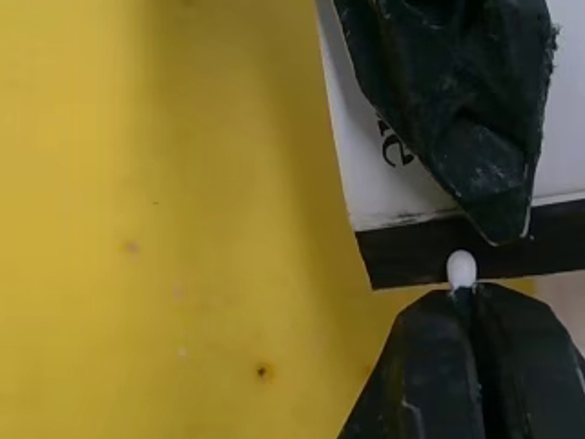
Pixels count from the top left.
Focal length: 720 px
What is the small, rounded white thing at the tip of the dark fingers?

Probably the head of a match

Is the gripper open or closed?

The lower pair of dark fingertips looks closed, or nearly so, around a small item.

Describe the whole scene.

A yellow surface with a few small dark marks fills the left side of the view. On the right, a white object with a dark strip along its edge and some black printing is partly covered by a dark, worn gripper part. Below it, more dark fingers come in from the bottom edge with a small white tip showing between them.

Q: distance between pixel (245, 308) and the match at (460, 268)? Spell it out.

six centimetres

